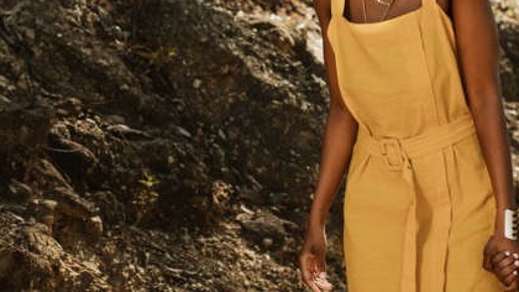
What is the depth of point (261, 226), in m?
5.488
